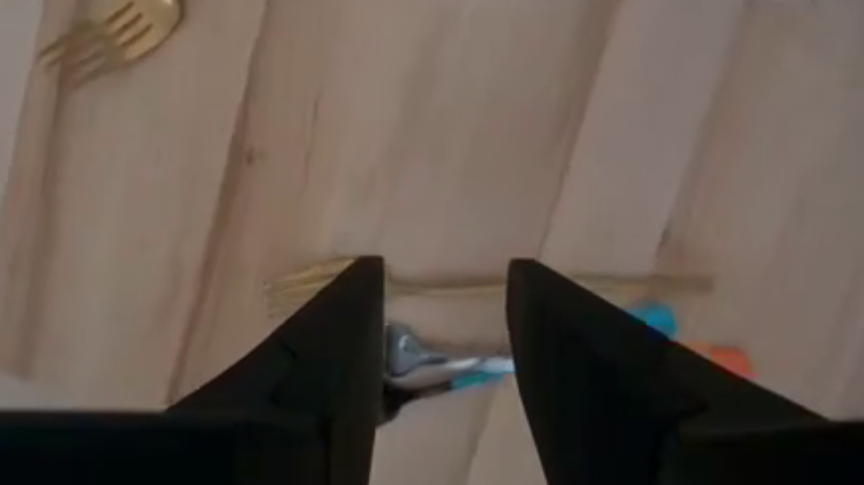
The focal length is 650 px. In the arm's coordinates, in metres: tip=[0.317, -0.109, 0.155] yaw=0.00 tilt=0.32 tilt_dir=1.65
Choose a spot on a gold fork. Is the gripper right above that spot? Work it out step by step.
Gold fork: at (491, 284)
Spot straight below the gripper: (430, 212)
Offset right in the picture ~ 0.026 m
Offset up in the picture ~ -0.031 m
Picture right, in the arm's axes = (cos(yaw), sin(yaw)) = (cos(0.00), sin(0.00)) = (1.000, 0.000)
Picture up, in the arm's axes = (-sin(yaw), cos(yaw)) = (0.000, 1.000)
Move = offset right * picture right + offset up * picture up = 0.026 * (1.000, 0.000) + (-0.031) * (0.000, 1.000) = (0.026, -0.031) m
Target = tip + move = (0.317, -0.109) + (0.026, -0.031) = (0.343, -0.140) m
Distance to move = sqrt(0.026**2 + (-0.031)**2) = 0.040 m
Lined up (within 0.02 m)? 0.040 >= 0.02, so no
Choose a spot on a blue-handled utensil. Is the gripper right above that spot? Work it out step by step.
Blue-handled utensil: at (441, 362)
Spot straight below the gripper: (430, 212)
Offset right in the picture ~ 0.005 m
Offset up in the picture ~ -0.063 m
Picture right, in the arm's axes = (cos(yaw), sin(yaw)) = (cos(0.00), sin(0.00)) = (1.000, 0.000)
Picture up, in the arm's axes = (-sin(yaw), cos(yaw)) = (0.000, 1.000)
Move = offset right * picture right + offset up * picture up = 0.005 * (1.000, 0.000) + (-0.063) * (0.000, 1.000) = (0.005, -0.063) m
Target = tip + move = (0.317, -0.109) + (0.005, -0.063) = (0.322, -0.172) m
Distance to move = sqrt(0.005**2 + (-0.063)**2) = 0.063 m
Lined up (within 0.02 m)? 0.063 >= 0.02, so no
